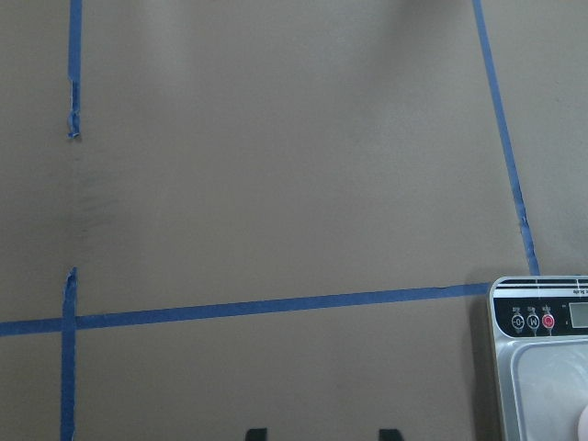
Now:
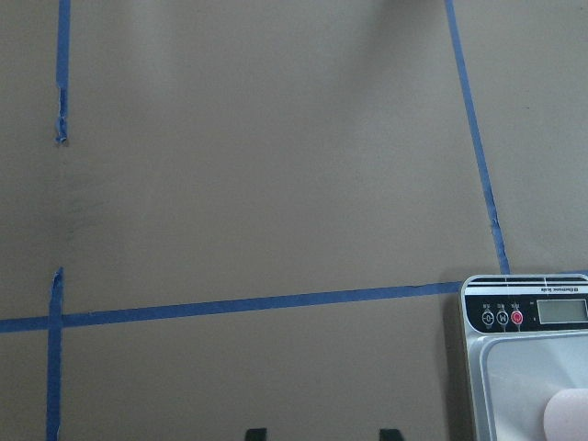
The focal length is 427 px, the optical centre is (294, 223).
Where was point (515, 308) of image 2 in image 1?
[547, 311]
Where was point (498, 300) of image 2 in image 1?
[528, 303]
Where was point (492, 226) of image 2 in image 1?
[521, 225]
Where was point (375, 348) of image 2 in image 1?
[399, 352]
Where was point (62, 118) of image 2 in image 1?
[74, 112]
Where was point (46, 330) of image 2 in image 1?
[59, 332]
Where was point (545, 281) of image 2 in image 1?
[577, 283]
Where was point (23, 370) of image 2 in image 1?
[36, 374]
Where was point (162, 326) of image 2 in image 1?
[178, 329]
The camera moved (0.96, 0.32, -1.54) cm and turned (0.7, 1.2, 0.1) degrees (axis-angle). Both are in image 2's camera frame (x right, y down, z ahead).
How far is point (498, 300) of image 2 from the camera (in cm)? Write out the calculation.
Match in image 1: (528, 303)
Lens distortion: small
Without the rotation = (528, 303) rotated by (-0.7, -1.2, -0.1) degrees = (517, 307)
Parallax in x = 517 - 498 = 19 px
Pixels from centre = 517 - 294 = 223 px
Depth = (focal length * move right - pixels from centre * move ahead) / parallax = (427 * 0.96 - 223 * (-1.54)) / 19 = (409.92 - (-343.42)) / 19 = 753.34 / 19 = 39.6 cm
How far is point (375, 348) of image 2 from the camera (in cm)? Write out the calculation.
Match in image 1: (399, 352)
Lens distortion: small
Without the rotation = (399, 352) rotated by (-0.7, -1.2, -0.1) degrees = (390, 357)
Parallax in x = 390 - 375 = 15 px
Pixels from centre = 390 - 294 = 96 px
Depth = (focal length * move right - pixels from centre * move ahead) / parallax = (427 * 0.96 - 96 * (-1.54)) / 15 = (409.92 - (-147.84)) / 15 = 557.76 / 15 = 37.2 cm
